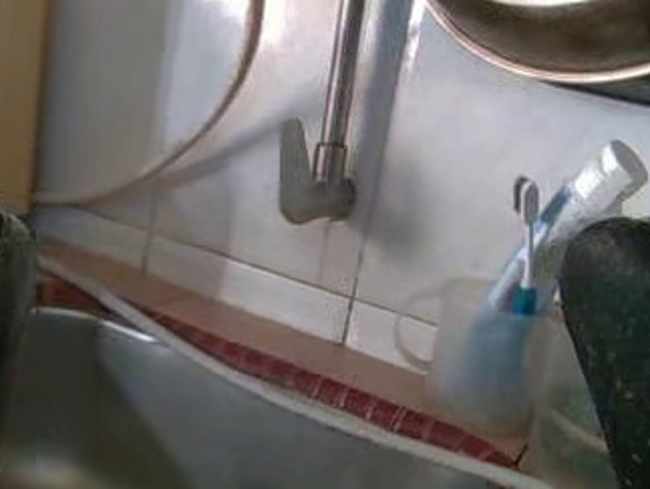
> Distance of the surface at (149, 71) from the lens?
66.8 cm
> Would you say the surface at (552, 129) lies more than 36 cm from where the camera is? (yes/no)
Yes
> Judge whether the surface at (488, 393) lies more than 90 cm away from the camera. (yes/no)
No
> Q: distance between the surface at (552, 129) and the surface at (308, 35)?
18.8 cm
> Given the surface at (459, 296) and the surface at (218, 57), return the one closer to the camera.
The surface at (459, 296)
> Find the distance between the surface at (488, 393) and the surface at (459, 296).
6.1 cm
